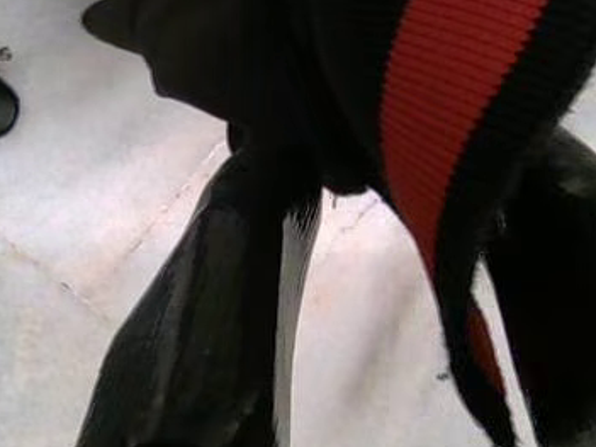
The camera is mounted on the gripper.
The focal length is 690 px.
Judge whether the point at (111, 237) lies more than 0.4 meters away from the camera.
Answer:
yes
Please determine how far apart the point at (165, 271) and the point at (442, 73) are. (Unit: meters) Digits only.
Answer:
0.035
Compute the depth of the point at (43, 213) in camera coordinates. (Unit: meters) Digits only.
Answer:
0.696
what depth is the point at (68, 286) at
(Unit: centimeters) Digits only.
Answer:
72.2
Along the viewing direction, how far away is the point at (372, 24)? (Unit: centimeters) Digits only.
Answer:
6.3
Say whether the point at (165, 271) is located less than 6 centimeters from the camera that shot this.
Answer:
no
